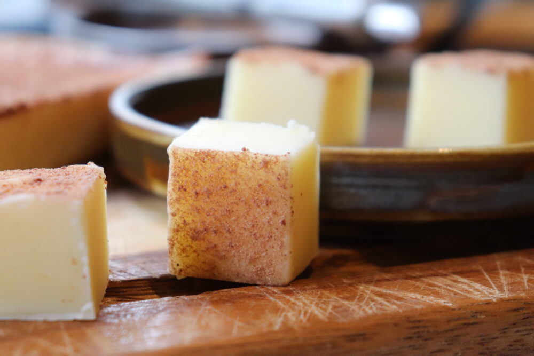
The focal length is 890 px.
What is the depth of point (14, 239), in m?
0.166
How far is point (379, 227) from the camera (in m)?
0.199
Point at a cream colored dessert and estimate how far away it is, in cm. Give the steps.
Position in the image: (242, 202)
Edge pixels: (229, 279), (257, 124)
Size in pixels = √((257 − 229)² + (279 − 124)²) = 158 px
True size ≈ 3.2 cm
Distance from the camera = focal length × true size ÷ size in pixels = 890 × 3.2 ÷ 158 = 18.0 cm
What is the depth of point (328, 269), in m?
0.191
